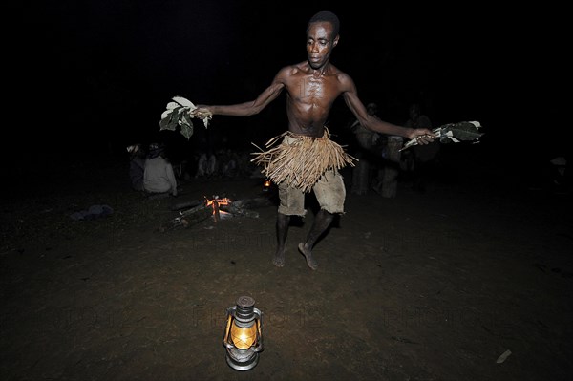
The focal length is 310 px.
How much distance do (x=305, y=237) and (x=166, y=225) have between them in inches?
79.5

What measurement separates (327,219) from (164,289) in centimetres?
182

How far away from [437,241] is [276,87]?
3194 millimetres

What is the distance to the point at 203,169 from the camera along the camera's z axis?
8.77 meters

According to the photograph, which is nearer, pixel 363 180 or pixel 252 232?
pixel 252 232

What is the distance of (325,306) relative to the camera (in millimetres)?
2918

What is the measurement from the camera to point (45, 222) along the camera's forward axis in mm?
4766

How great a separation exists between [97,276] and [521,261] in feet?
16.6

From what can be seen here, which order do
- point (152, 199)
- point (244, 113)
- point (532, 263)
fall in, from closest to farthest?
1. point (244, 113)
2. point (532, 263)
3. point (152, 199)

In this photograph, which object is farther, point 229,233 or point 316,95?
point 229,233

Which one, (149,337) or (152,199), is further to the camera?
(152,199)

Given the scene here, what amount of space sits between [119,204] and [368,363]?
5168 mm

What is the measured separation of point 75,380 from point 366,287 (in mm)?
2527

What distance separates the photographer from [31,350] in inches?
90.1

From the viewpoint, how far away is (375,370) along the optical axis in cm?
224

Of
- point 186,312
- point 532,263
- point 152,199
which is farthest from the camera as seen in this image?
point 152,199

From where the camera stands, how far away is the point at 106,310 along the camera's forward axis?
274 cm

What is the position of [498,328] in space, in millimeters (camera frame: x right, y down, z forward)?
(1832, 1200, 2705)

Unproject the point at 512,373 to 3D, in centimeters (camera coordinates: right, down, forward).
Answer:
(163, 132, 225)

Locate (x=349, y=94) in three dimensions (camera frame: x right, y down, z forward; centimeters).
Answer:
(65, -101, 326)

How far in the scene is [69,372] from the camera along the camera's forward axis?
212 centimetres

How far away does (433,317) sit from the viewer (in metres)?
2.82

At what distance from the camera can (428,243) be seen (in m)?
4.41
